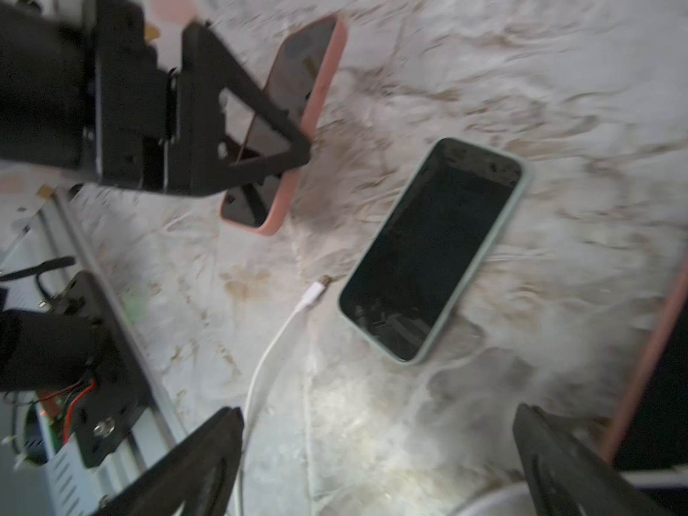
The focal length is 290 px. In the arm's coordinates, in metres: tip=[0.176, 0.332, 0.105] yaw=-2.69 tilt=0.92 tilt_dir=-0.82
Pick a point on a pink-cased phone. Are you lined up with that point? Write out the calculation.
Pink-cased phone: at (317, 92)
Spot straight below the gripper: (437, 406)
Gap right in the image: about -0.050 m
Gap up in the image: about 0.171 m
Image right, in the arm's axes = (cos(yaw), sin(yaw)) = (cos(-2.69), sin(-2.69)) = (-0.900, -0.436)
Image up, in the arm's axes = (-sin(yaw), cos(yaw)) = (0.436, -0.900)
Move = gap right * image right + gap up * image up = -0.050 * (-0.900, -0.436) + 0.171 * (0.436, -0.900) = (0.120, -0.132) m
New position = tip + move = (0.176, 0.332) + (0.120, -0.132) = (0.296, 0.200) m
Distance to move = sqrt(0.120^2 + (-0.132)^2) = 0.178 m
Lined up (within 0.02 m)? 0.178 >= 0.02, so no
